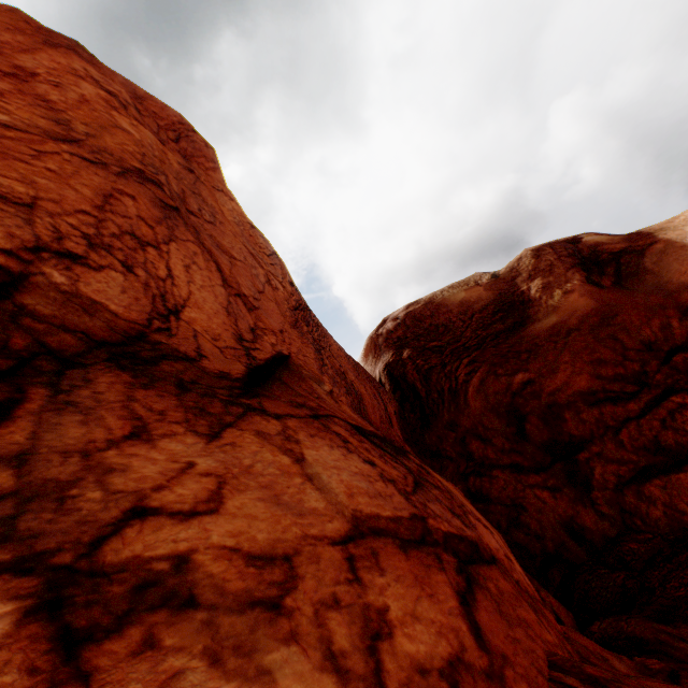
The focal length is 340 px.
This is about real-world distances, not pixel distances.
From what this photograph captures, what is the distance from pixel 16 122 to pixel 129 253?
7.87ft

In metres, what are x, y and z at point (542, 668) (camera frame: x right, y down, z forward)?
(1.35, 2.20, 2.34)

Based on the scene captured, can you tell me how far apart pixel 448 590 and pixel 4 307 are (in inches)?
166

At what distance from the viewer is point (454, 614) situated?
7.16 ft

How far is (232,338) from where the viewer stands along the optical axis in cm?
548

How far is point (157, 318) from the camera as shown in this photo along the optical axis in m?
4.32

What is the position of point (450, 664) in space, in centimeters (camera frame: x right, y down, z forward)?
(57, 171, 184)

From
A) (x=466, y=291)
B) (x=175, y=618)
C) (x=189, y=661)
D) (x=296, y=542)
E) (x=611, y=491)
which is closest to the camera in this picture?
(x=189, y=661)

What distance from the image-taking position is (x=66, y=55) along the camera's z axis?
6.49 metres

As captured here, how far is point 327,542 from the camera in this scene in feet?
7.50

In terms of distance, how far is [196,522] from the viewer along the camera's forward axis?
2.06m

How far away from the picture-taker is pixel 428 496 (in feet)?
12.8

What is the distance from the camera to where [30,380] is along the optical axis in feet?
9.04

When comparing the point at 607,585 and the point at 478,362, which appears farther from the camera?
the point at 478,362

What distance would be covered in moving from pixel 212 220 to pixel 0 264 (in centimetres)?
498

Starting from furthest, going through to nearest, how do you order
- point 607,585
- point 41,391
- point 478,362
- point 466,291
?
point 466,291, point 478,362, point 607,585, point 41,391

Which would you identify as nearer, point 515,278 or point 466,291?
point 515,278

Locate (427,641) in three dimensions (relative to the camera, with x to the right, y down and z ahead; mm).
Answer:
(463, 1652, 1912)

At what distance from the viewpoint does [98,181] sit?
15.8ft

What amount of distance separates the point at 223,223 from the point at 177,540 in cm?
769

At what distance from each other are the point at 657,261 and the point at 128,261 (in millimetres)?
14227

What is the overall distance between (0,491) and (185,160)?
8.63m

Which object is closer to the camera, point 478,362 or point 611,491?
point 611,491
